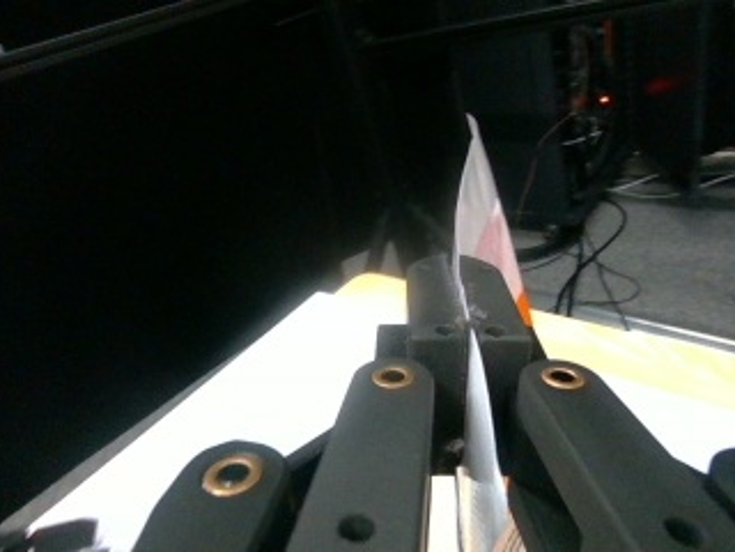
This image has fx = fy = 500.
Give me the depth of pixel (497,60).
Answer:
approximately 1.49 m
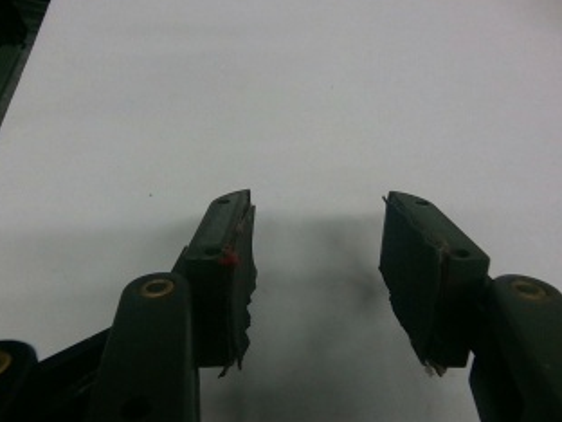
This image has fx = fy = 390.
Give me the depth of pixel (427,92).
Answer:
approximately 0.17 m
